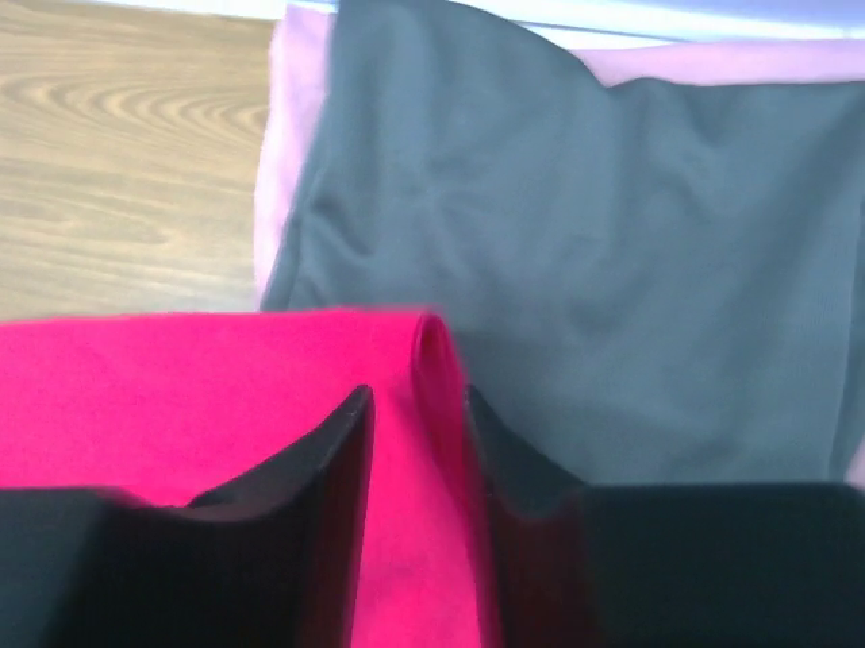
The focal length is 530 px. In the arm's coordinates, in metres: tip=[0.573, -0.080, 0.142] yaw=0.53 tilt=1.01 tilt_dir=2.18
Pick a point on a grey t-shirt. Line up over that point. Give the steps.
Grey t-shirt: at (608, 216)
Where the gripper would land: (432, 397)
Gap right in the image ≈ 0.066 m
Gap up in the image ≈ 0.068 m
Image right, in the arm's axes = (cos(yaw), sin(yaw)) = (cos(0.53), sin(0.53)) = (0.863, 0.506)
Image up, in the arm's axes = (-sin(yaw), cos(yaw)) = (-0.506, 0.863)
Move = gap right * image right + gap up * image up = 0.066 * (0.863, 0.506) + 0.068 * (-0.506, 0.863) = (0.023, 0.092) m
Goal = tip + move = (0.573, -0.080) + (0.023, 0.092) = (0.596, 0.012) m
Length of the move = sqrt(0.023^2 + 0.092^2) = 0.095 m
Lined up before moving (within 0.02 m)? 0.095 >= 0.02, so no
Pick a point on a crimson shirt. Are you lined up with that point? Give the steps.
Crimson shirt: at (203, 392)
Where the gripper would land: (432, 397)
Gap right in the image ≈ -0.106 m
Gap up in the image ≈ 0.004 m
Image right, in the arm's axes = (cos(yaw), sin(yaw)) = (cos(0.53), sin(0.53)) = (0.863, 0.506)
Image up, in the arm's axes = (-sin(yaw), cos(yaw)) = (-0.506, 0.863)
Move = gap right * image right + gap up * image up = -0.106 * (0.863, 0.506) + 0.004 * (-0.506, 0.863) = (-0.094, -0.050) m
Goal = tip + move = (0.573, -0.080) + (-0.094, -0.050) = (0.479, -0.130) m
Length of the move = sqrt((-0.094)^2 + (-0.050)^2) = 0.106 m
Lined up (within 0.02 m)? 0.106 >= 0.02, so no
